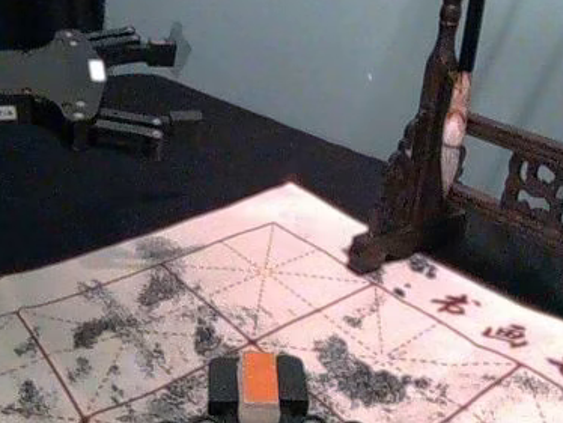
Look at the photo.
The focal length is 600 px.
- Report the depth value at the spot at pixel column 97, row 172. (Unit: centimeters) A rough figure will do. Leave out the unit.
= 52
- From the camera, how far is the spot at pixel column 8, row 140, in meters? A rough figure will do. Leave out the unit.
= 0.57
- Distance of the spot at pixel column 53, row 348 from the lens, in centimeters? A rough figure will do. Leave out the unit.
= 31
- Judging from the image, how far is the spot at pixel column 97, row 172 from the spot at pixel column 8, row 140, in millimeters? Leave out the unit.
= 128
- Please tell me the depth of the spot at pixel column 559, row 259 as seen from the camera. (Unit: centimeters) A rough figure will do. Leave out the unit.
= 42
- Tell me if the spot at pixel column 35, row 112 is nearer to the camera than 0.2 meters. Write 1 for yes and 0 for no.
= 0
